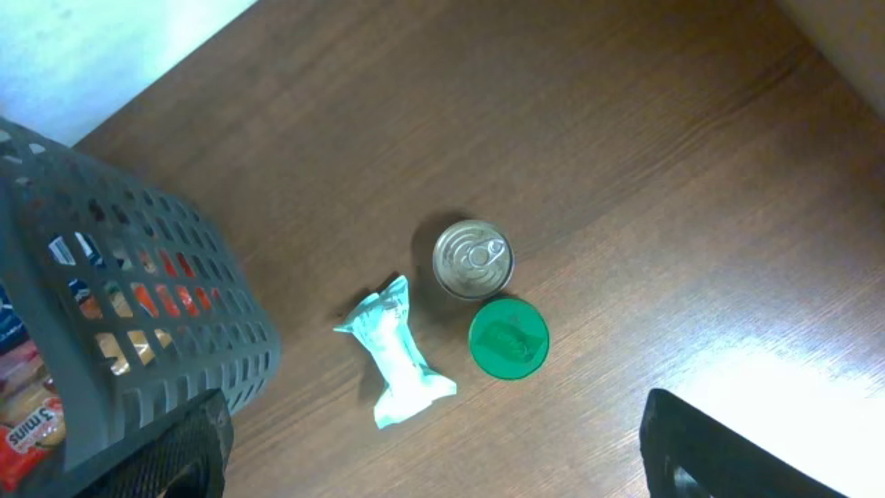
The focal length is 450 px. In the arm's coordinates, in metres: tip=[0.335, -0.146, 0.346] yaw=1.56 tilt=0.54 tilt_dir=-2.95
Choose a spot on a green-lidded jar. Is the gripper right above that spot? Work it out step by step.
Green-lidded jar: at (508, 339)
Where the gripper would land: (480, 322)
Offset right in the picture ≈ 0.022 m
Offset up in the picture ≈ -0.014 m
Picture right, in the arm's axes = (cos(yaw), sin(yaw)) = (cos(1.56), sin(1.56)) = (0.011, 1.000)
Picture up, in the arm's axes = (-sin(yaw), cos(yaw)) = (-1.000, 0.011)
Move = offset right × picture right + offset up × picture up = 0.022 × (0.011, 1.000) + (-0.014) × (-1.000, 0.011) = (0.014, 0.022) m
New position = tip + move = (0.335, -0.146) + (0.014, 0.022) = (0.349, -0.124) m
Length of the move = √(0.014² + 0.022²) = 0.026 m
Lined up (within 0.02 m)? 0.026 ≥ 0.02, so no
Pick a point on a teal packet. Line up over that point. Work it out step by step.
Teal packet: at (398, 356)
Where the gripper would land: (480, 322)
Offset right in the picture ≈ -0.077 m
Offset up in the picture ≈ -0.035 m
Picture right, in the arm's axes = (cos(yaw), sin(yaw)) = (cos(1.56), sin(1.56)) = (0.011, 1.000)
Picture up, in the arm's axes = (-sin(yaw), cos(yaw)) = (-1.000, 0.011)
Move = offset right × picture right + offset up × picture up = -0.077 × (0.011, 1.000) + (-0.035) × (-1.000, 0.011) = (0.034, -0.077) m
New position = tip + move = (0.335, -0.146) + (0.034, -0.077) = (0.369, -0.223) m
Length of the move = √(0.034² + (-0.077)²) = 0.084 m
Lined up to begin with (within 0.02 m)? 0.084 ≥ 0.02, so no
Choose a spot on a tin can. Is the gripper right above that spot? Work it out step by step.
Tin can: at (472, 259)
Where the gripper would land: (480, 322)
Offset right in the picture ≈ -0.009 m
Offset up in the picture ≈ 0.055 m
Picture right, in the arm's axes = (cos(yaw), sin(yaw)) = (cos(1.56), sin(1.56)) = (0.011, 1.000)
Picture up, in the arm's axes = (-sin(yaw), cos(yaw)) = (-1.000, 0.011)
Move = offset right × picture right + offset up × picture up = -0.009 × (0.011, 1.000) + 0.055 × (-1.000, 0.011) = (-0.055, -0.008) m
New position = tip + move = (0.335, -0.146) + (-0.055, -0.008) = (0.280, -0.154) m
Length of the move = √((-0.055)² + (-0.008)²) = 0.056 m
Lined up (within 0.02 m)? 0.056 ≥ 0.02, so no
